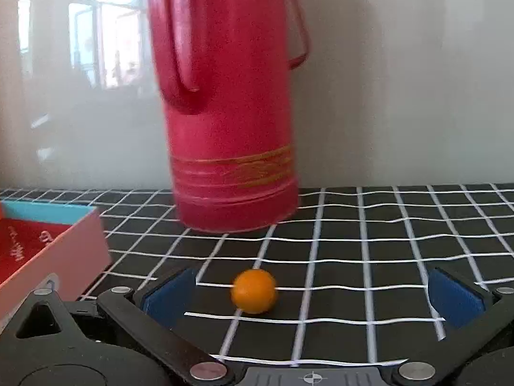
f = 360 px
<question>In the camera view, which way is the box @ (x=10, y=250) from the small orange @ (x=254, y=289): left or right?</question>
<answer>left</answer>
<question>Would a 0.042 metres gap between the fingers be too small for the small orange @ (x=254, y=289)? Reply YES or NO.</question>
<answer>NO</answer>
